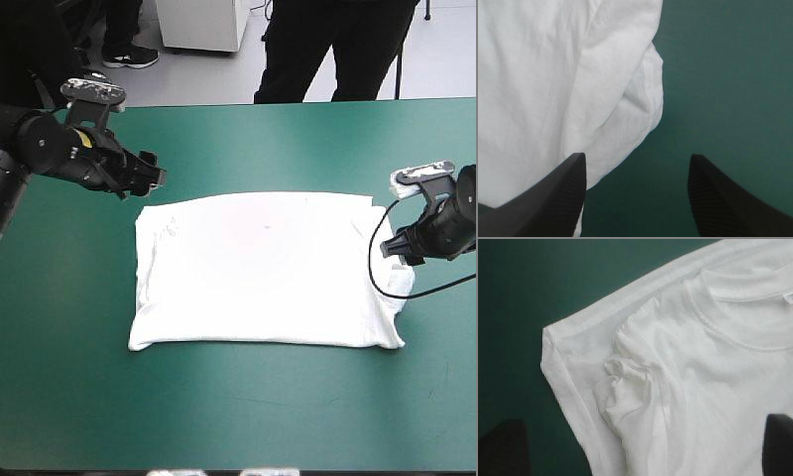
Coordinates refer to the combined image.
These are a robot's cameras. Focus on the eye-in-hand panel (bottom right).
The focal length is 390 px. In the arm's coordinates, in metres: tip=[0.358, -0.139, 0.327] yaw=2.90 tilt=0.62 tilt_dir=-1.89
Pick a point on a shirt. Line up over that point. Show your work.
Shirt: at (749, 376)
Spot straight below the gripper: (632, 445)
Error right in the picture ≈ 0.113 m
Error up in the picture ≈ 0.061 m
Picture right, in the arm's axes = (cos(yaw), sin(yaw)) = (cos(2.90), sin(2.90)) = (-0.971, 0.239)
Picture up, in the arm's axes = (-sin(yaw), cos(yaw)) = (-0.239, -0.971)
Move = error right · picture right + error up · picture up = 0.113 · (-0.971, 0.239) + 0.061 · (-0.239, -0.971) = (-0.124, -0.032) m
Goal = tip + move = (0.358, -0.139) + (-0.124, -0.032) = (0.234, -0.171) m
Length of the move = √((-0.124)² + (-0.032)²) = 0.128 m
Already lined up (within 0.02 m)? 0.128 ≥ 0.02, so no
